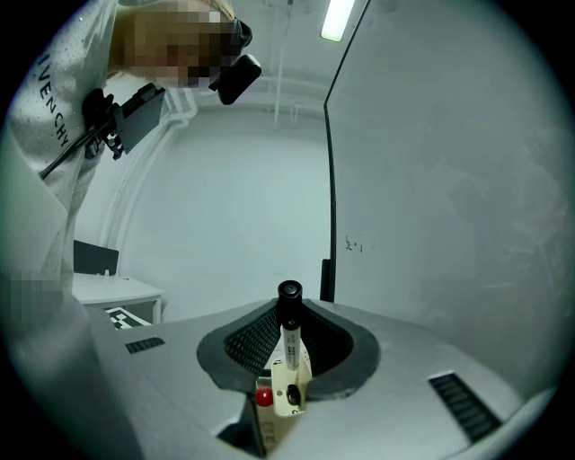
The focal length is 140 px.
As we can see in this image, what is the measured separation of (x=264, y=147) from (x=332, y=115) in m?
1.60

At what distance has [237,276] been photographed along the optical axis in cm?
120.6

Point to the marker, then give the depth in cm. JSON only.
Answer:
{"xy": [289, 335], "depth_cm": 10.1}

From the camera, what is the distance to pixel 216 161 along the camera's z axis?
1514 millimetres

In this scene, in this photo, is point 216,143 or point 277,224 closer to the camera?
point 277,224

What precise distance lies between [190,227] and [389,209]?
1616 millimetres

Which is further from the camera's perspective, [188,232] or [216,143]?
[216,143]

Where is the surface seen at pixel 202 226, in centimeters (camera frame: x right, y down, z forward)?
(-89.0, -1.2, 128.3)

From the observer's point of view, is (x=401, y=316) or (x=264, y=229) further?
(x=264, y=229)

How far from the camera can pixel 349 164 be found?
229 millimetres

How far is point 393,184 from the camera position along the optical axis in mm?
124

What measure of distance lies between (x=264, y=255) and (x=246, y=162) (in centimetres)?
116.7

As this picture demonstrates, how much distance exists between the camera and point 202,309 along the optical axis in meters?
1.08

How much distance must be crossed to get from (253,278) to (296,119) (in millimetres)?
2446

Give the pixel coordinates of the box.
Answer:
(289, 396)

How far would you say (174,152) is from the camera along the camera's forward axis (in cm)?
148.4

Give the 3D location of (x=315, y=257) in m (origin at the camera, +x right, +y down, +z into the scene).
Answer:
(0.289, 0.301, 1.344)

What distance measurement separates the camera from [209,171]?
4.805 ft

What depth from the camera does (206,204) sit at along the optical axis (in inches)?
53.16
